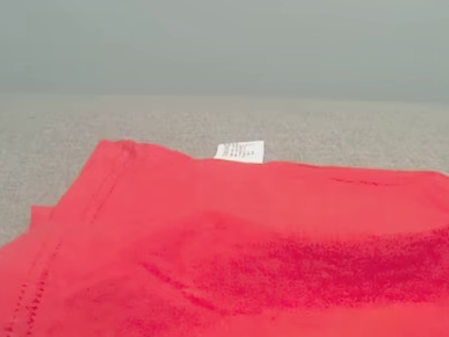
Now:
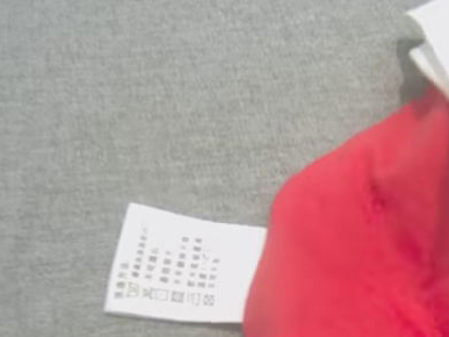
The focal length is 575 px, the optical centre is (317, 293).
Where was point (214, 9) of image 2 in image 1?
hidden
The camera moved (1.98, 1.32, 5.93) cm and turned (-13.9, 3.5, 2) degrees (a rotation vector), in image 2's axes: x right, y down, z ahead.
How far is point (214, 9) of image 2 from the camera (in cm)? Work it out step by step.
Same point in image 1: hidden, so can't triangulate
Depth ≈ 17.8 cm
